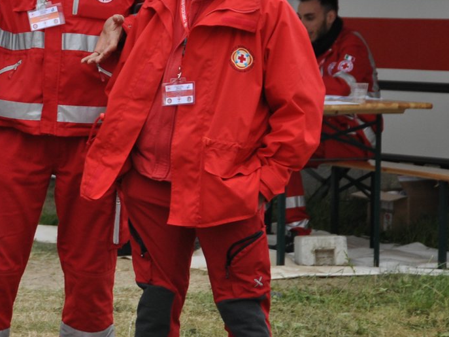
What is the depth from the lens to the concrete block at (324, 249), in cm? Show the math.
Opposite edges: (294, 249), (347, 250)
Actual size across the view ≈ 32.9 cm
Size in the image = √((347 − 294)² + (250 − 249)²) = 53 px
Focal length ≈ 2440 px
Distance from the camera = focal length × actual size / size in the image = 2440 × 32.9 / 53 = 1514.6 cm
